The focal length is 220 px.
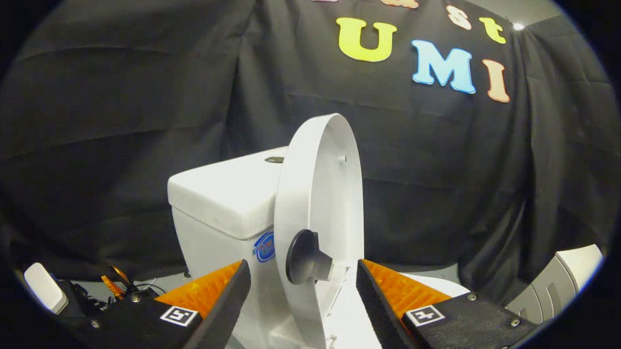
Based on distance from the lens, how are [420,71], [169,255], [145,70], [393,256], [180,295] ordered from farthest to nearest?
[393,256] > [420,71] > [169,255] > [145,70] > [180,295]

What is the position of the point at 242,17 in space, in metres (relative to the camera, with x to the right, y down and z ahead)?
(-0.363, -0.960, 0.833)

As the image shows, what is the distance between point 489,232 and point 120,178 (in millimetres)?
1772

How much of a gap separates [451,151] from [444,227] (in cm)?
46.0

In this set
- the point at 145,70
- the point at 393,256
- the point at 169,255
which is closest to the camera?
the point at 145,70

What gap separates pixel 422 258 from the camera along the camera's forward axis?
104.4cm

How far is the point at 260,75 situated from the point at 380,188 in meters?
0.855

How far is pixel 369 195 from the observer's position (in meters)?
1.016

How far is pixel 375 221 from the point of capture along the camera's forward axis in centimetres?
103.8

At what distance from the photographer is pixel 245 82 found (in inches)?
36.84

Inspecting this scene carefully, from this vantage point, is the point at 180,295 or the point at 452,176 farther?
the point at 452,176

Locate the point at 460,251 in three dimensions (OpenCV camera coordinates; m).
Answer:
(0.887, 0.521, 1.000)

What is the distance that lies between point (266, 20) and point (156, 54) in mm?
623

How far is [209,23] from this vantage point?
70.6cm

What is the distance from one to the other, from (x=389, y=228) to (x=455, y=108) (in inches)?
30.45

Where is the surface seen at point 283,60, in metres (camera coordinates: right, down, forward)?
(-0.130, -0.637, 0.929)

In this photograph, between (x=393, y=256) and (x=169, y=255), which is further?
(x=393, y=256)

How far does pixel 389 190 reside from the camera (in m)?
0.994

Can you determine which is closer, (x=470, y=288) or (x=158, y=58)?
(x=158, y=58)

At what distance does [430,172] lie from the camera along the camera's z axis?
94.3 centimetres

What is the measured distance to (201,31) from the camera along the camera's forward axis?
69.7cm

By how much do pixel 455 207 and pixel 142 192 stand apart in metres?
1.436

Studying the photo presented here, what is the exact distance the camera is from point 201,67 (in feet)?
2.537
